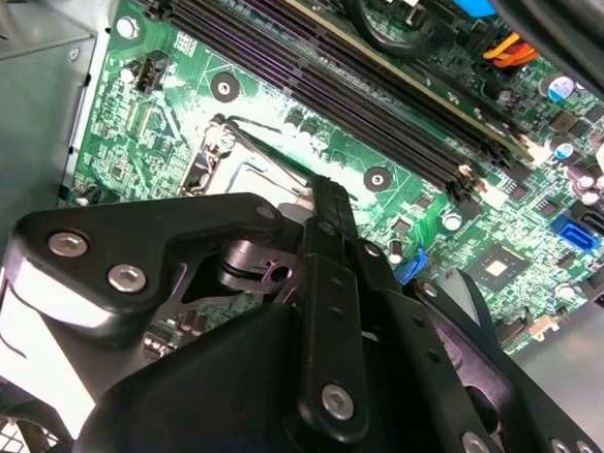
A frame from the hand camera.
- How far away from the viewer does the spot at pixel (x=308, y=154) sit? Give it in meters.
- 0.178 metres.
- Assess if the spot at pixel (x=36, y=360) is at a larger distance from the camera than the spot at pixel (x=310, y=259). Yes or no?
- No.
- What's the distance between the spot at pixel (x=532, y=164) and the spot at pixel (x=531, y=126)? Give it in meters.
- 0.015 metres.
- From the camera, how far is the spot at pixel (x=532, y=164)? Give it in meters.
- 0.162 metres.
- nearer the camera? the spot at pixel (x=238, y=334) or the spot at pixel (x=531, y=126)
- The spot at pixel (x=238, y=334).
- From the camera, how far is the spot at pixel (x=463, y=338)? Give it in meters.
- 0.108 metres.
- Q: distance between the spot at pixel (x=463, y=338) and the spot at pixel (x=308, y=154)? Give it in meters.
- 0.101 metres.
